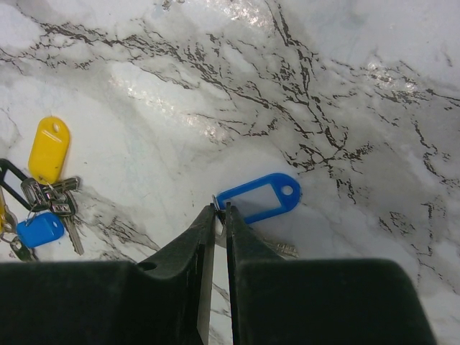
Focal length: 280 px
(1) In the camera view, which side of the yellow tag at (47, 158), right or left, faces toward the gripper?
Solution: Right.
(2) If this photo were mirrored horizontally, on which side of the gripper would the yellow tag at (47, 158) appear, left or right?
Solution: Right.
